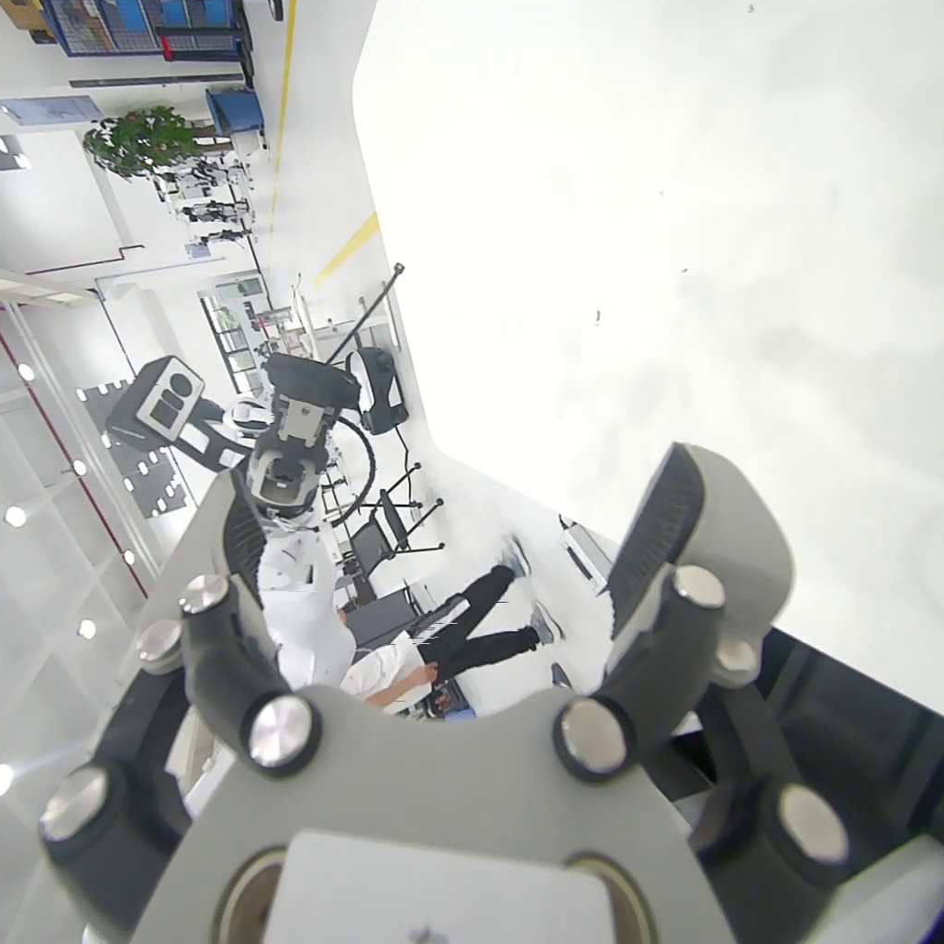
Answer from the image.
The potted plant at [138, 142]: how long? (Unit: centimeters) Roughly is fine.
109 cm
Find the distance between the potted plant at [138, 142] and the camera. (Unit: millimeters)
4187 mm
